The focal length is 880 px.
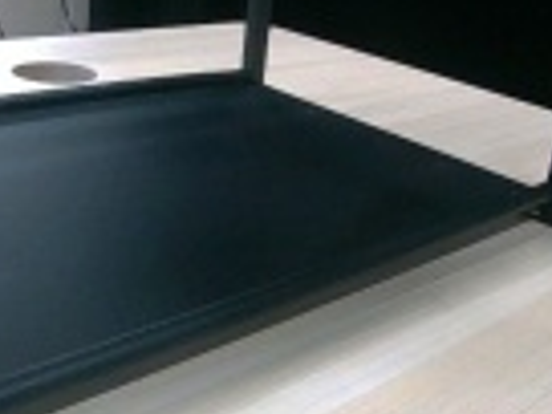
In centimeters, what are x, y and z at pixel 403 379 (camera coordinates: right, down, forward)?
(4.1, 5.5, 28.2)

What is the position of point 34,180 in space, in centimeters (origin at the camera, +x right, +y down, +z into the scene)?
(-9.8, -1.1, 35.8)

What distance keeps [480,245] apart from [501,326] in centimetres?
7.4

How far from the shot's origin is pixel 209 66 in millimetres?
609

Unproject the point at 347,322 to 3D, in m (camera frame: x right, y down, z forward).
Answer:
(0.025, 0.041, 0.311)

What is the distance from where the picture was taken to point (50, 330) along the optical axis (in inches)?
10.25

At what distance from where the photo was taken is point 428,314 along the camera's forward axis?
1.066 ft

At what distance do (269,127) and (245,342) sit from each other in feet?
0.636

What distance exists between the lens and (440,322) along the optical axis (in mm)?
319

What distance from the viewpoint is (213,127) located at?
1.476 feet

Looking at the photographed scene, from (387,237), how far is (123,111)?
6.46 inches

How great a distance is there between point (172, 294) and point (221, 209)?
7.6 centimetres

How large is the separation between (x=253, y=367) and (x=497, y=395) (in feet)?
0.254

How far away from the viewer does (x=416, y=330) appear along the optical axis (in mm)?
311

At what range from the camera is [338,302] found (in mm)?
326

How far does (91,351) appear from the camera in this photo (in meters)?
0.248

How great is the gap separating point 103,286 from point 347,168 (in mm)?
170

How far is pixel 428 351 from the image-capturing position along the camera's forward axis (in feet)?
0.984
